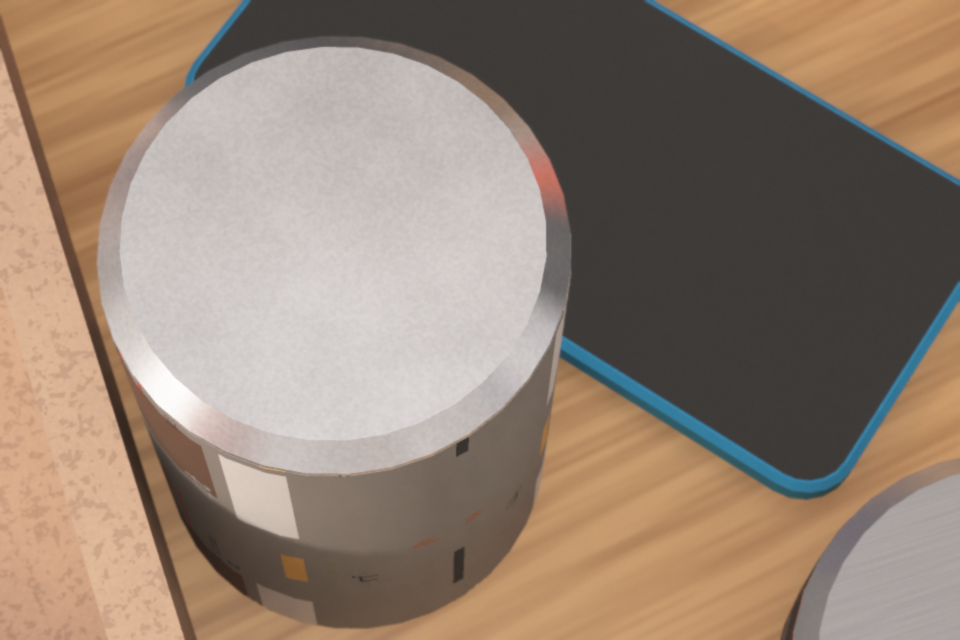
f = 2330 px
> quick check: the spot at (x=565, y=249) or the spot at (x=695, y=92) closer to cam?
spot at (x=565, y=249)
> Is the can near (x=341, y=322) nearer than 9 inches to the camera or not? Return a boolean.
False
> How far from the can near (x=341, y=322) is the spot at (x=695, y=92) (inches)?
6.0
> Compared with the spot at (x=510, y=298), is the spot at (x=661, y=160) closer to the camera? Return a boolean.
False
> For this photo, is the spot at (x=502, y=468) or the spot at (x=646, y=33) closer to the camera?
spot at (x=502, y=468)
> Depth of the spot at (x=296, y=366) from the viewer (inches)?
13.9
